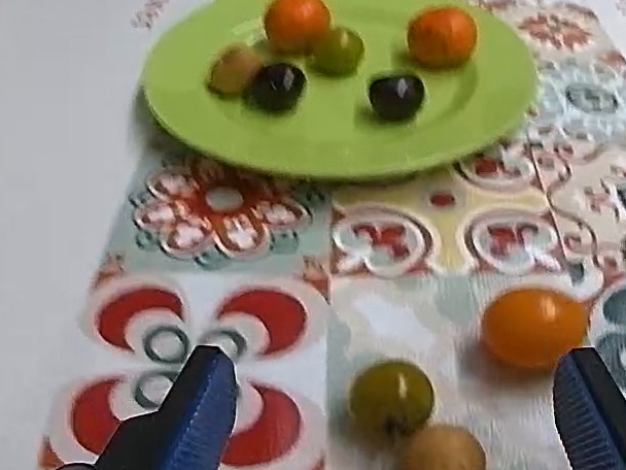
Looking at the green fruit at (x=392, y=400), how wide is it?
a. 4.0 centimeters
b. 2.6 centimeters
b
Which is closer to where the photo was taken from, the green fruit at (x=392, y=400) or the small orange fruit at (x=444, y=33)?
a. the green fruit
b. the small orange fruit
a
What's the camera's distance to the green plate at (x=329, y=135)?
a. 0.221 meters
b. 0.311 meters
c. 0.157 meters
b
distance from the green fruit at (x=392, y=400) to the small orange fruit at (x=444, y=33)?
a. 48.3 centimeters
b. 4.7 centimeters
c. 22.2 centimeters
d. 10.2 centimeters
c
